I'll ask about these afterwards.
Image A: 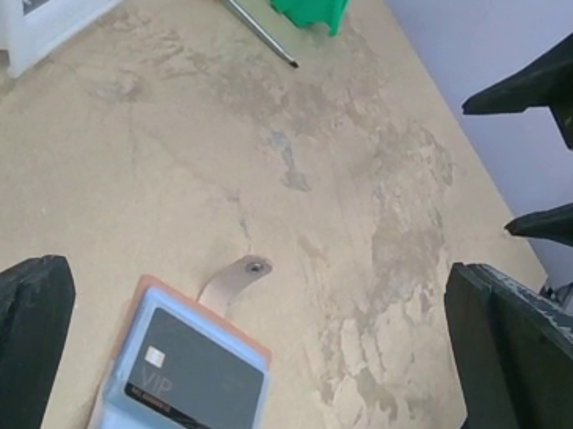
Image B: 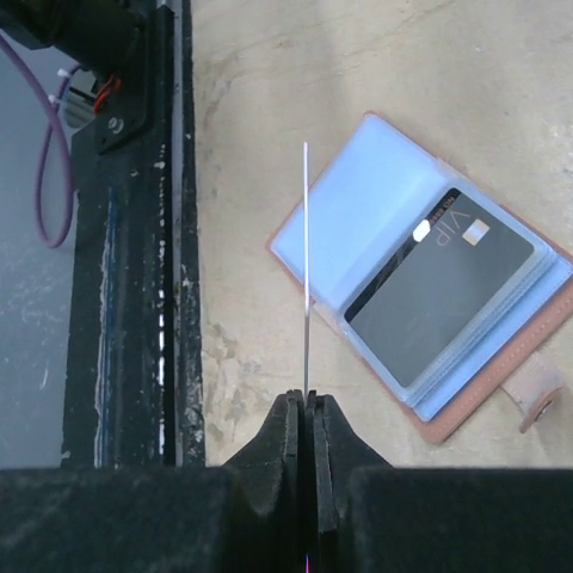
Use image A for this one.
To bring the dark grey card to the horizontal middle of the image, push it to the right.
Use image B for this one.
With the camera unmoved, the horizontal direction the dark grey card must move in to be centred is left.
